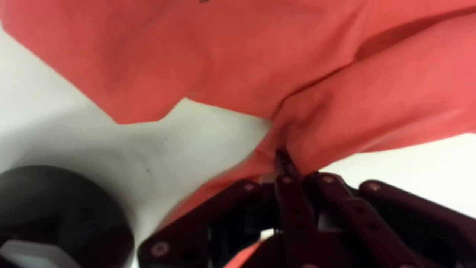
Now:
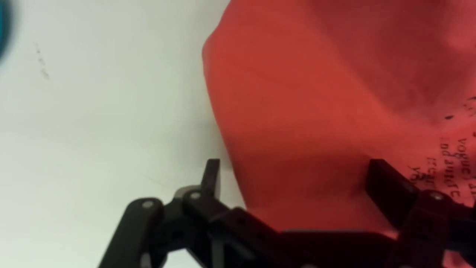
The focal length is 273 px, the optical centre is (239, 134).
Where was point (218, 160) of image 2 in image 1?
on the gripper
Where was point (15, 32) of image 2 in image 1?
out of view
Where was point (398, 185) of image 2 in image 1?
on the gripper
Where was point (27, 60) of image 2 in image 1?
out of view
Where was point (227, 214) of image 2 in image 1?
on the gripper
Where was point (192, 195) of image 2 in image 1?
on the gripper
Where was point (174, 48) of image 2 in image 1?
out of view
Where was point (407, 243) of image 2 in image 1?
on the gripper
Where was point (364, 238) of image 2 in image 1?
on the gripper
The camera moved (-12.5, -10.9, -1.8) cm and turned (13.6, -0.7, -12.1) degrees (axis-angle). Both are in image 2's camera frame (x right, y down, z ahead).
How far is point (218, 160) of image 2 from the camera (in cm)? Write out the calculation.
Same point in image 1: it moves with the camera, so can't triangulate
Depth ≈ 15.2 cm
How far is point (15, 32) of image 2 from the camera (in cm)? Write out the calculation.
Same point in image 1: out of view, so can't triangulate
Depth ≈ 18.5 cm
